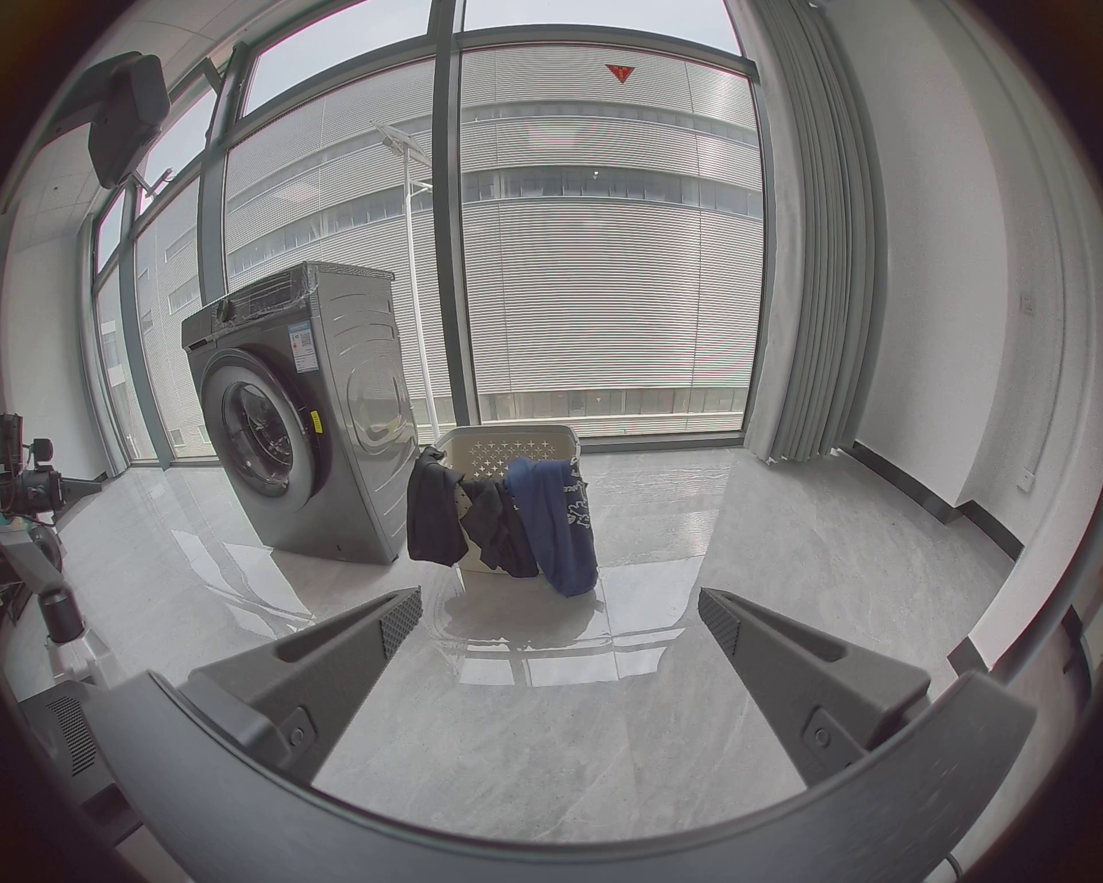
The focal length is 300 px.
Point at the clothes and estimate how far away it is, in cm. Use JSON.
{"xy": [552, 519], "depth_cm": 63.1}
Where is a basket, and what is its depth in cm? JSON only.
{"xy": [512, 443], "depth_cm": 88.3}
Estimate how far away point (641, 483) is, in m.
1.20
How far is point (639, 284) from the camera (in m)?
1.22
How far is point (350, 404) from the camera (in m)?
0.65
